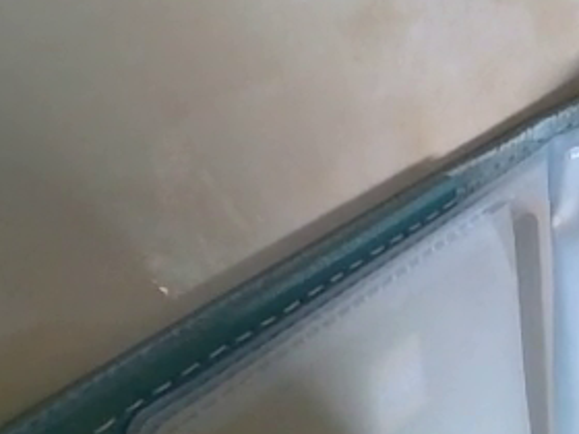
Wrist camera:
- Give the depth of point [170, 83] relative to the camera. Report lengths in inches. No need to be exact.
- 3 in
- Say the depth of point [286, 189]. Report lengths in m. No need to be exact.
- 0.08 m
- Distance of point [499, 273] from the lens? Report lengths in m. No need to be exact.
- 0.10 m
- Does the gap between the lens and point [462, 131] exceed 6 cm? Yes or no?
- yes
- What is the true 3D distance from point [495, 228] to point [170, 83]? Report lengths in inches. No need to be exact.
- 2 in
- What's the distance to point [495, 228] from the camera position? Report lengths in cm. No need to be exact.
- 10 cm
